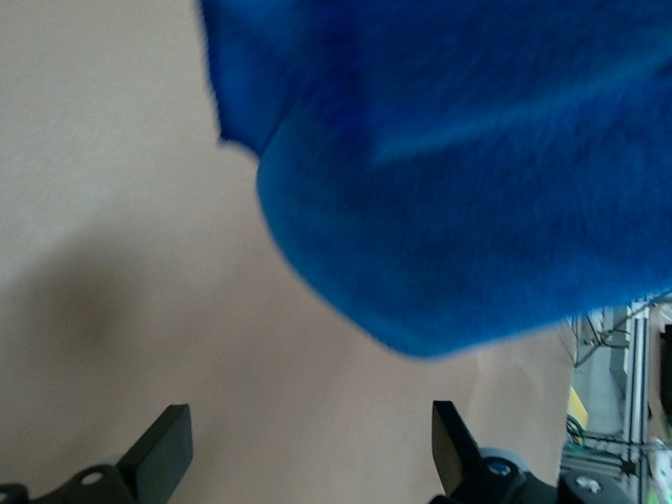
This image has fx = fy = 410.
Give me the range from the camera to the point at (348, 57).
The picture puts the point at (348, 57) at a depth of 12.3 cm.
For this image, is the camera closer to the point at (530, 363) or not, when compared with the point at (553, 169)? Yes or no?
no
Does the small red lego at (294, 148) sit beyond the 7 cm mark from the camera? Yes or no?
I don't see the small red lego anywhere in the frame.
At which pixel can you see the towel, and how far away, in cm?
(462, 168), 13.4 cm
